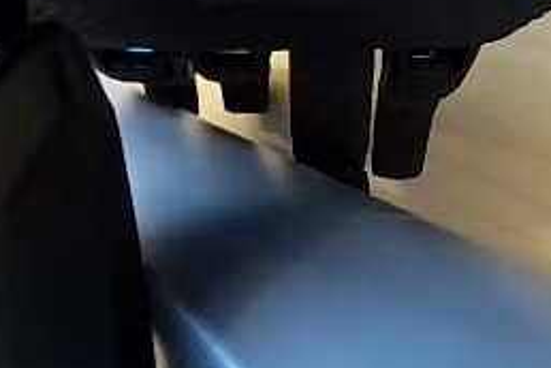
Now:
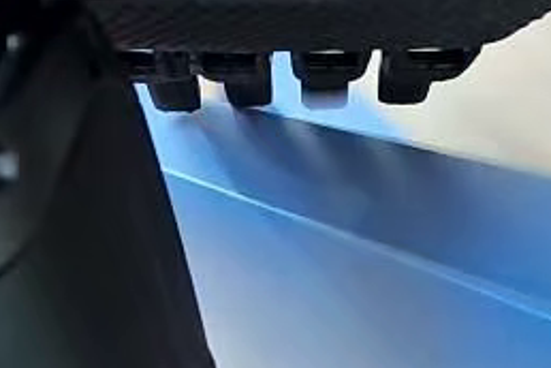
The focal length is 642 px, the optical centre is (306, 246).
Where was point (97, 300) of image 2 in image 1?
on the gripper
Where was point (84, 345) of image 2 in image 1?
on the gripper
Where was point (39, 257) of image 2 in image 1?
on the gripper
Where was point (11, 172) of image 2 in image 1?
on the gripper
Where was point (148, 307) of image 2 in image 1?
on the gripper
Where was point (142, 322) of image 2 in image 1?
on the gripper
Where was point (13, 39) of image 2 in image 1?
on the gripper
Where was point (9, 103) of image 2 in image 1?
on the gripper
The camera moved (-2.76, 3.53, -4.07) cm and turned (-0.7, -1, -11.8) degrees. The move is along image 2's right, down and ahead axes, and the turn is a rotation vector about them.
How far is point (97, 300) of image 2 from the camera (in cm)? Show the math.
Match in image 1: it moves with the camera, so can't triangulate
Depth ~ 5.9 cm
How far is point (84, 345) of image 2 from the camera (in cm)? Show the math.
Match in image 1: it moves with the camera, so can't triangulate
Depth ~ 5.8 cm
